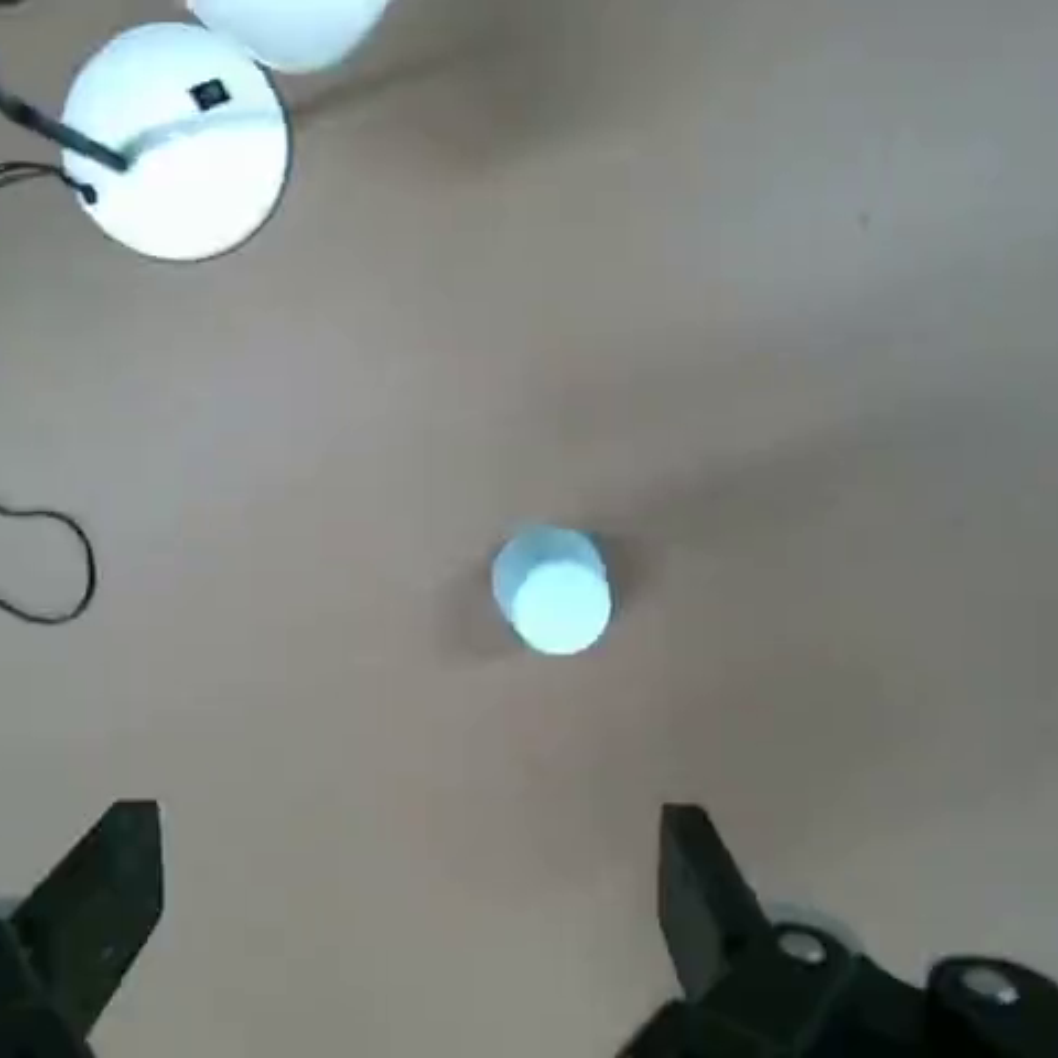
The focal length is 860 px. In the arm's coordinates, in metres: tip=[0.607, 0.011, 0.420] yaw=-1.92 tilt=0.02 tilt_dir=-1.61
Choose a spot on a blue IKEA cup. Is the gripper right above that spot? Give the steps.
Blue IKEA cup: pixel (554, 591)
Going straight down, the gripper lands at: (448, 540)
Gap right in the image: about 0.063 m
Gap up in the image: about -0.021 m
Image right, in the arm's axes = (cos(yaw), sin(yaw)) = (cos(-1.92), sin(-1.92)) = (-0.342, -0.940)
Image up, in the arm's axes = (-sin(yaw), cos(yaw)) = (0.940, -0.342)
Move = gap right * image right + gap up * image up = 0.063 * (-0.342, -0.940) + (-0.021) * (0.940, -0.342) = (-0.041, -0.052) m
New position = tip + move = (0.607, 0.011) + (-0.041, -0.052) = (0.566, -0.041) m
Distance to move = sqrt((-0.041)^2 + (-0.052)^2) = 0.066 m
Lined up (within 0.02 m)? 0.066 >= 0.02, so no
